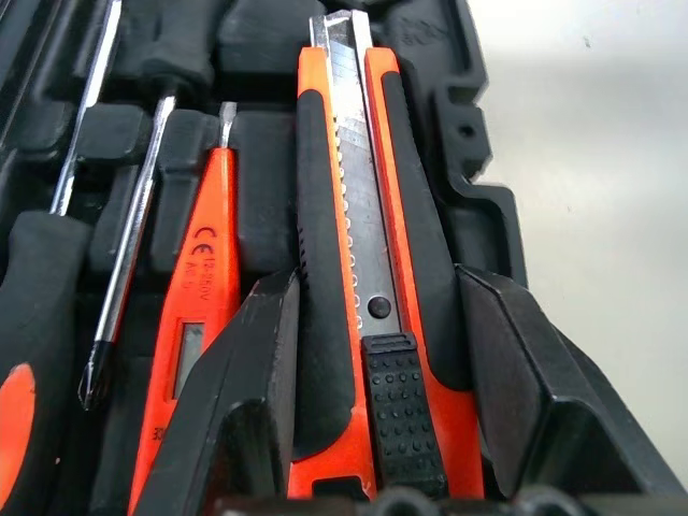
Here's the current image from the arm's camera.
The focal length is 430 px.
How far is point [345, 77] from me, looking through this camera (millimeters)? approx. 133 mm
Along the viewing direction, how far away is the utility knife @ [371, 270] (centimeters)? approx. 11.0 cm
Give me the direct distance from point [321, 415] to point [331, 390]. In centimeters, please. approx. 0.5 cm
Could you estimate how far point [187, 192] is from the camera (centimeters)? approx. 11.3 cm
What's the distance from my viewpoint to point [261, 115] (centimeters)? approx. 12.4 cm
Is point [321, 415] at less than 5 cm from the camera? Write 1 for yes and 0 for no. 0
